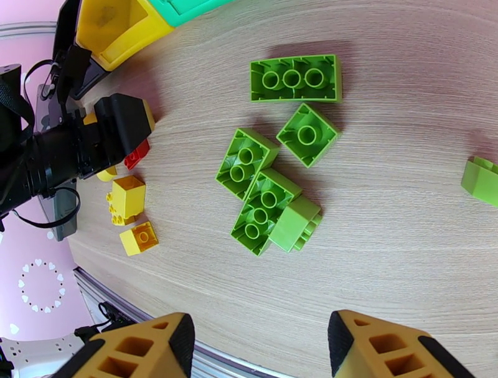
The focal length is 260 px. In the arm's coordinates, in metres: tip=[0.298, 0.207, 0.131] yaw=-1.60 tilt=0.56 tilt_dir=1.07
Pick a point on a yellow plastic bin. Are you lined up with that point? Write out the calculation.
Yellow plastic bin: at (114, 28)
Spot straight below the gripper: (338, 226)
Offset right in the picture ≈ -0.254 m
Offset up in the picture ≈ 0.220 m
Picture right, in the arm's axes = (cos(yaw), sin(yaw)) = (cos(-1.60), sin(-1.60)) = (-0.029, -1.000)
Picture up, in the arm's axes = (-sin(yaw), cos(yaw)) = (1.000, -0.029)
Move = offset right * picture right + offset up * picture up = -0.254 * (-0.029, -1.000) + 0.220 * (1.000, -0.029) = (0.227, 0.248) m
Target = tip + move = (0.298, 0.207) + (0.227, 0.248) = (0.525, 0.455) m
Length of the move = sqrt(0.227^2 + 0.248^2) = 0.336 m
Lined up (within 0.02 m)? 0.336 >= 0.02, so no
